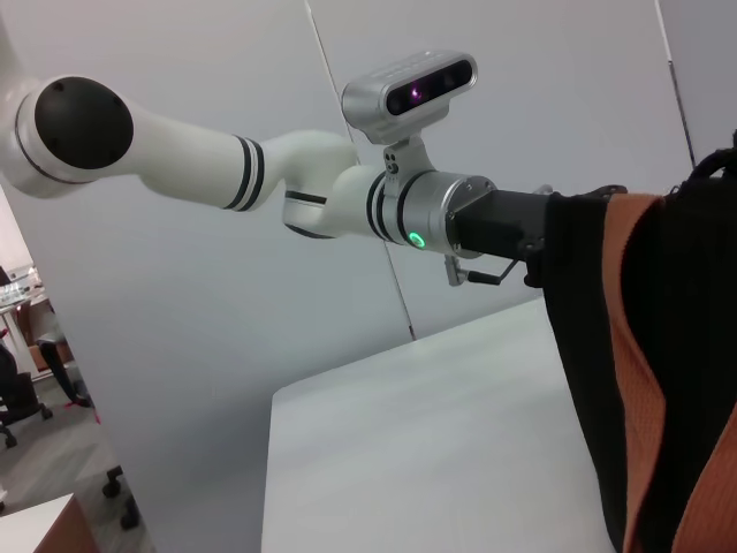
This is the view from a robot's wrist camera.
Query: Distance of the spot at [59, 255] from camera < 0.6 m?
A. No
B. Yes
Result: A.
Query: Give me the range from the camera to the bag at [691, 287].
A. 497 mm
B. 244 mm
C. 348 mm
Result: B.
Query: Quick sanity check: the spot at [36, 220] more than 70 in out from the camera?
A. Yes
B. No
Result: B.
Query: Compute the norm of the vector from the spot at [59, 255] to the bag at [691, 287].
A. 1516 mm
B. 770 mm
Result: B.
